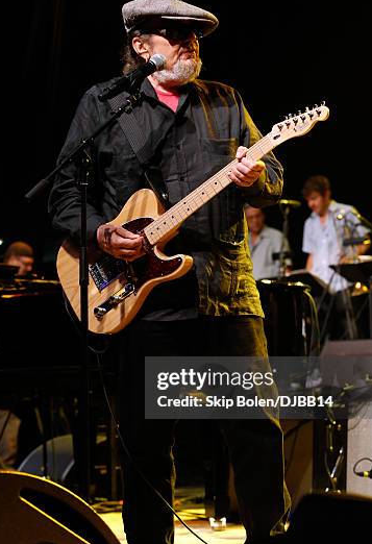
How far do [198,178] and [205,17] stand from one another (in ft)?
2.08

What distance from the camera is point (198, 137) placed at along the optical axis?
3.73 meters

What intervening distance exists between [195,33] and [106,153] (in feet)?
1.98

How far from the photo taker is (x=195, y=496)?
20.8ft

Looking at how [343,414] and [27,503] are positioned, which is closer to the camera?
[27,503]

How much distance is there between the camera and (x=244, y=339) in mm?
3649

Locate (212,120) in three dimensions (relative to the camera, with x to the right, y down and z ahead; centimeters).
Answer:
(11, -61, 377)

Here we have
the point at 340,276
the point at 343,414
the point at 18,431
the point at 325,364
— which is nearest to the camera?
the point at 343,414

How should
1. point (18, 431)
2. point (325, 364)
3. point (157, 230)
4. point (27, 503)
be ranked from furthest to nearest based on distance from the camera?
point (18, 431)
point (325, 364)
point (157, 230)
point (27, 503)

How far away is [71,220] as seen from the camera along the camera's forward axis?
371 centimetres

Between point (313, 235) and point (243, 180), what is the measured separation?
21.4ft

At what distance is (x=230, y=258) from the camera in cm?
368

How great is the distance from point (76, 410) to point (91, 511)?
4117 mm

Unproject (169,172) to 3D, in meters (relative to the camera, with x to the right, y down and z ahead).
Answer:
(-0.07, -0.40, 3.72)

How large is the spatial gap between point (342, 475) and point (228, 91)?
7.01ft

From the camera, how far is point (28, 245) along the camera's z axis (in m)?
9.39

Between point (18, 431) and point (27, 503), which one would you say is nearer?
point (27, 503)

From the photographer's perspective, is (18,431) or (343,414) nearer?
(343,414)

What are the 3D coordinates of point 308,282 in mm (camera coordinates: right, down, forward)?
(1221, 109, 9247)

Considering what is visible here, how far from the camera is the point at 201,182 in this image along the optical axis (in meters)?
3.69

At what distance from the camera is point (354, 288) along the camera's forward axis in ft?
30.9

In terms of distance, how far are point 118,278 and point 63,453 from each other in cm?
293

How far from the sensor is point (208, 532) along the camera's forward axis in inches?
193
